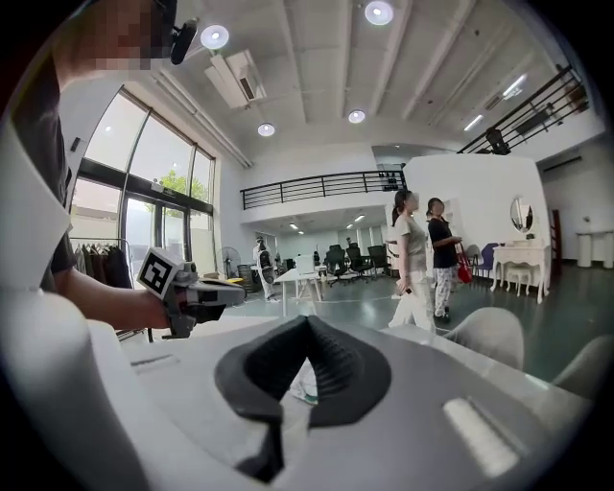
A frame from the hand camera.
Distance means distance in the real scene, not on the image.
How far from pixel (338, 177) is pixel (260, 303)?
About 476 centimetres.
How far is pixel (359, 251) from where the picture was taken?
About 419 centimetres.
Who is nearer to the camera, pixel (338, 177) or pixel (237, 294)?
Pixel (237, 294).
What depth does the camera see pixel (330, 142) at?
About 491 centimetres.
